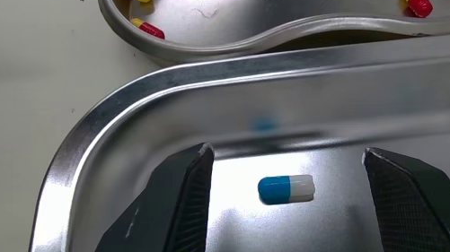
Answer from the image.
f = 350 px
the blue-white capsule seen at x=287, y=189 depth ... 12.6 centimetres
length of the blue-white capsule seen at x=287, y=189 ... 2.1 centimetres
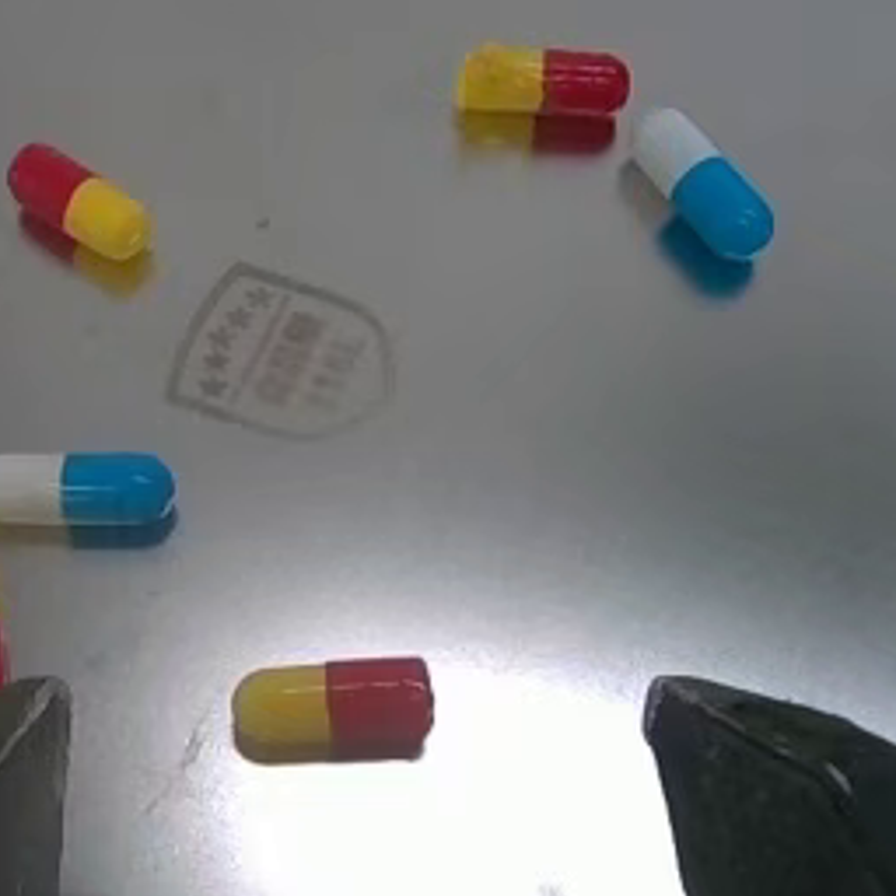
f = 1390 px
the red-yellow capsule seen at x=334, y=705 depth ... 12.8 centimetres
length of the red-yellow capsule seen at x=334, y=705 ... 1.8 centimetres
